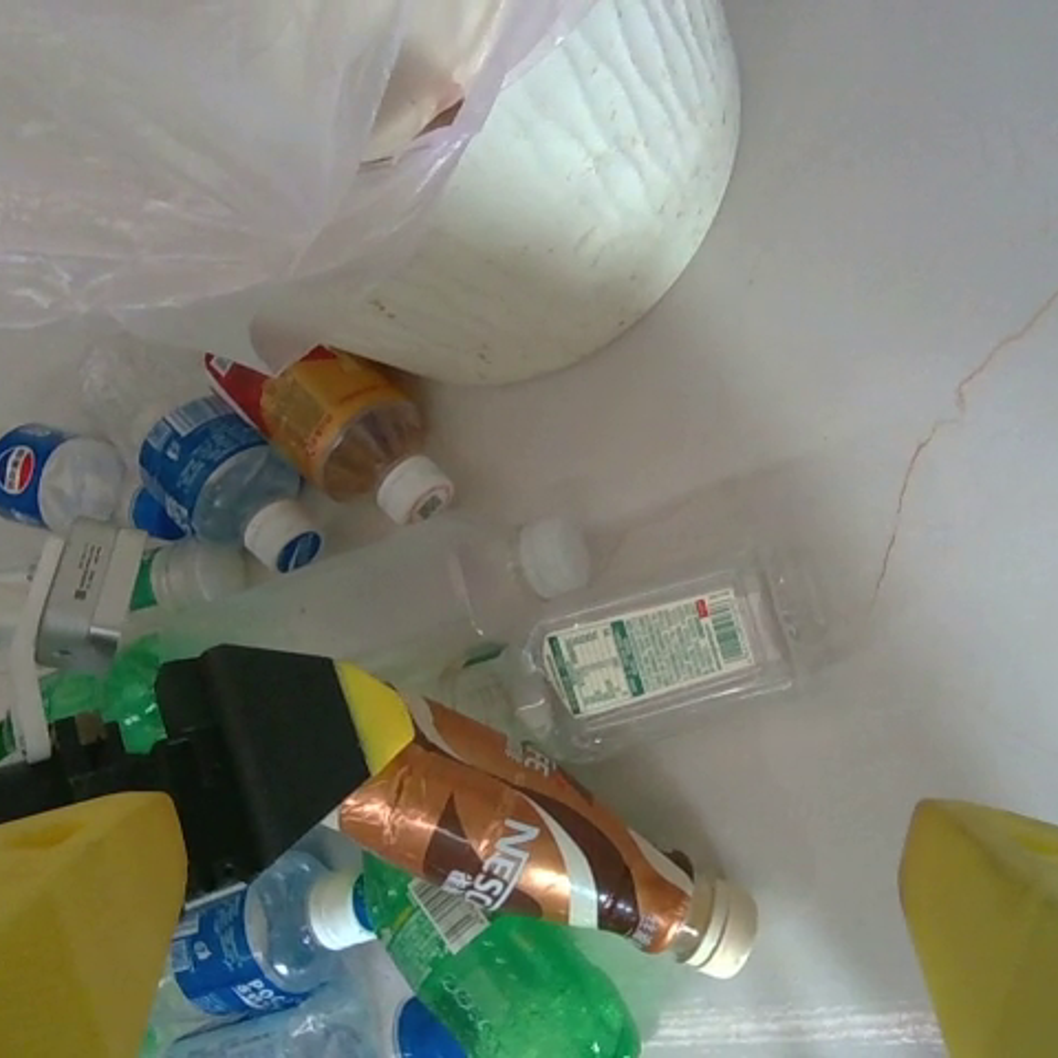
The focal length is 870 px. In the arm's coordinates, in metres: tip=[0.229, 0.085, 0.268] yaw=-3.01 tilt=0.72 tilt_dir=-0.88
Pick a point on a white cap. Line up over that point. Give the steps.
White cap: pixel (415, 490)
Where the gripper would land: (833, 700)
Gap right in the image ~ -0.160 m
Gap up in the image ~ 0.085 m
Image right, in the arm's axes = (cos(yaw), sin(yaw)) = (cos(-3.01), sin(-3.01)) = (-0.991, -0.131)
Image up, in the arm's axes = (-sin(yaw), cos(yaw)) = (0.131, -0.991)
Move = gap right * image right + gap up * image up = -0.160 * (-0.991, -0.131) + 0.085 * (0.131, -0.991) = (0.170, -0.063) m
Target = tip + move = (0.229, 0.085) + (0.170, -0.063) = (0.399, 0.022) m
Distance to move = sqrt(0.170**2 + (-0.063)**2) = 0.181 m
Lined up already (within 0.02 m)? 0.181 >= 0.02, so no
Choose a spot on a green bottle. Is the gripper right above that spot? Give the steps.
Green bottle: pixel (508, 981)
Where the gripper would land: (833, 700)
Gap right in the image ~ -0.118 m
Gap up in the image ~ -0.107 m
Image right, in the arm's axes = (cos(yaw), sin(yaw)) = (cos(-3.01), sin(-3.01)) = (-0.991, -0.131)
Image up, in the arm's axes = (-sin(yaw), cos(yaw)) = (0.131, -0.991)
Move = gap right * image right + gap up * image up = -0.118 * (-0.991, -0.131) + (-0.107) * (0.131, -0.991) = (0.103, 0.121) m
Target = tip + move = (0.229, 0.085) + (0.103, 0.121) = (0.332, 0.206) m
Distance to move = sqrt(0.103**2 + 0.121**2) = 0.159 m
Lined up (within 0.02 m)? 0.159 >= 0.02, so no
